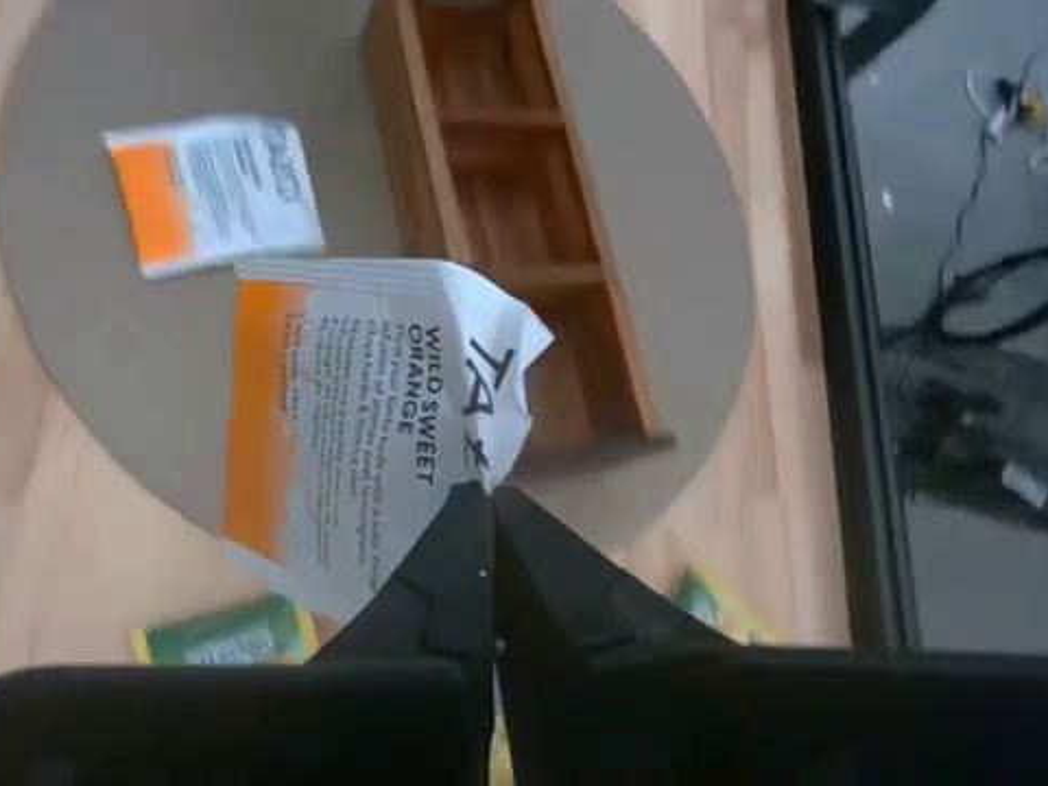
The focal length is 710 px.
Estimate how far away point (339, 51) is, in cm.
35.6
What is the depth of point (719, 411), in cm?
36.7
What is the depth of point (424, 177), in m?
0.309
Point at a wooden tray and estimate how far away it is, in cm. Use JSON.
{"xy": [477, 123], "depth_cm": 31.4}
